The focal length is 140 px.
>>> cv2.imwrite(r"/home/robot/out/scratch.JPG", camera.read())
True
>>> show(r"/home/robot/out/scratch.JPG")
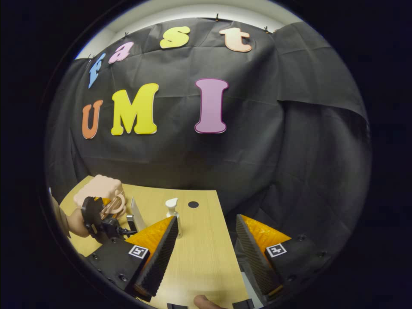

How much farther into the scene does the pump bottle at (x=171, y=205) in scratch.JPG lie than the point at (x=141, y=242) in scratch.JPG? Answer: ~12.4 inches
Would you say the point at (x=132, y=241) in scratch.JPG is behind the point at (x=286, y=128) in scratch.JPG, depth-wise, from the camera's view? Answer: no
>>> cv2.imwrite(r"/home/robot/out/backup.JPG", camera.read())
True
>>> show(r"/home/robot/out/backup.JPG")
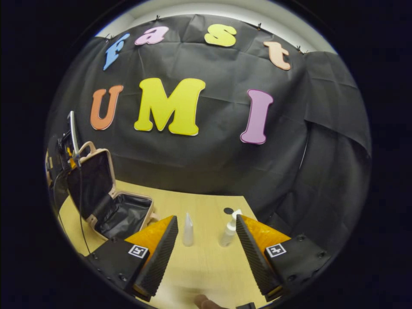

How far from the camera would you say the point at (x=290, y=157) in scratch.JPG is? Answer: ~29.4 inches
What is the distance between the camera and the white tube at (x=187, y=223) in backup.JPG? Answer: ~15.0 inches
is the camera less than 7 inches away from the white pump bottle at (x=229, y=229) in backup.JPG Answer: no
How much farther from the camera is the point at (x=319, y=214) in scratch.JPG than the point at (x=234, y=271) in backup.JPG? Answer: 7.3 inches
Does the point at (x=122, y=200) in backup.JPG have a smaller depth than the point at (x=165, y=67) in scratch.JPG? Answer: yes
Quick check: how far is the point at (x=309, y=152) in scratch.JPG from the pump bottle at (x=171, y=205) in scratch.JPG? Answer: ~29.0 inches
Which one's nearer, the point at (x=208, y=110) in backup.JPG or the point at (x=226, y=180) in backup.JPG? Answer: the point at (x=208, y=110) in backup.JPG
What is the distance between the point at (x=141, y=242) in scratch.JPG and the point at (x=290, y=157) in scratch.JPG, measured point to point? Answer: ~34.4 inches
